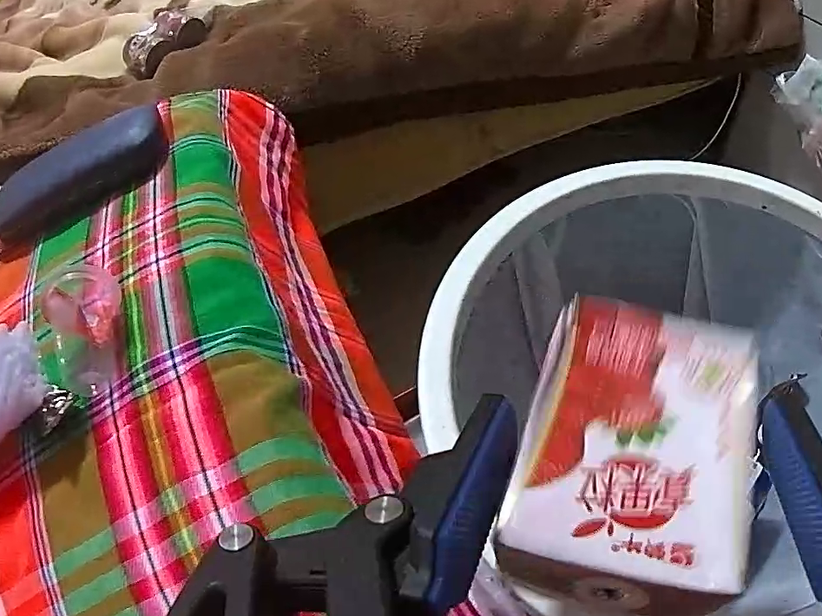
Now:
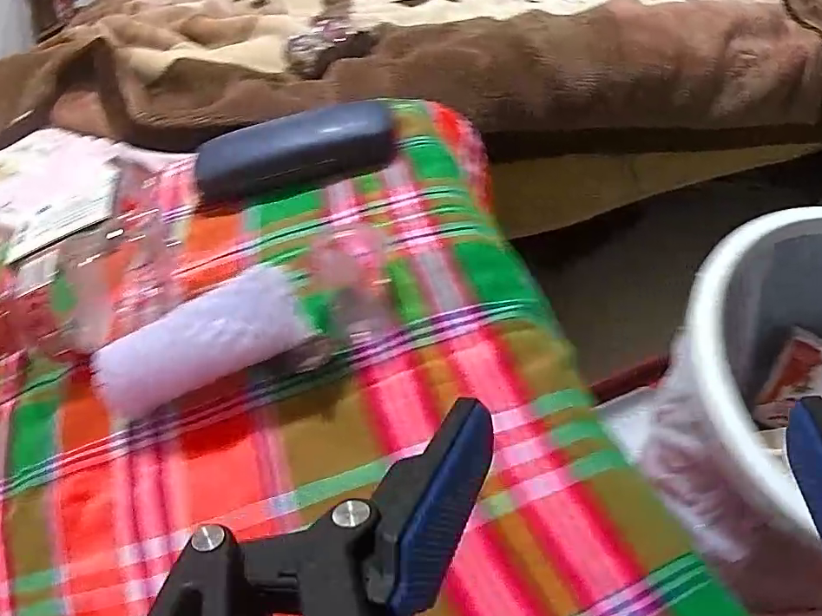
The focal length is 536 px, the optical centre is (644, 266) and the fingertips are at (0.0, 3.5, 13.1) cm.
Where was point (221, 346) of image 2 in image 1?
out of view
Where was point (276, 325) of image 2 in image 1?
[14, 390]
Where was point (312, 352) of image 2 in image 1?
[54, 411]
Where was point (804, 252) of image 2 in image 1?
[614, 217]
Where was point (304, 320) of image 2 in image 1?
[42, 378]
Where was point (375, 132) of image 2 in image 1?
[140, 141]
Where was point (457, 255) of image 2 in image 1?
[187, 278]
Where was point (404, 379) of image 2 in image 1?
[128, 434]
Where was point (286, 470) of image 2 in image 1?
[47, 540]
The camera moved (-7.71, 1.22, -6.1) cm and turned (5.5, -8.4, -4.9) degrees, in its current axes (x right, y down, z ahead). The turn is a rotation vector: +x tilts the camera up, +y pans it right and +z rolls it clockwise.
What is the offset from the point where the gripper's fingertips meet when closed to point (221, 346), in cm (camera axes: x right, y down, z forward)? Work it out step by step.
Same point in image 1: out of view, so can't triangulate
Depth: about 15.8 cm
Right of the camera: about -16.4 cm
Down from the camera: about 3.1 cm
Offset = (right, down, depth) - fingertips = (-16.4, 3.1, 15.8) - (0.0, 3.5, 13.1) = (-16.4, -0.4, 2.7) cm
Would the fingertips close on that exact spot? no
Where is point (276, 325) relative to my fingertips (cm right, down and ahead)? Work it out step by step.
Same point in image 1: (14, 390)
Lens distortion: too large to triangulate
Depth: about 17.2 cm
Right of the camera: about -14.4 cm
Down from the camera: about 2.3 cm
Offset = (right, down, depth) - fingertips = (-14.4, 2.3, 17.2) - (0.0, 3.5, 13.1) = (-14.4, -1.2, 4.1) cm
Would the fingertips close on that exact spot? no
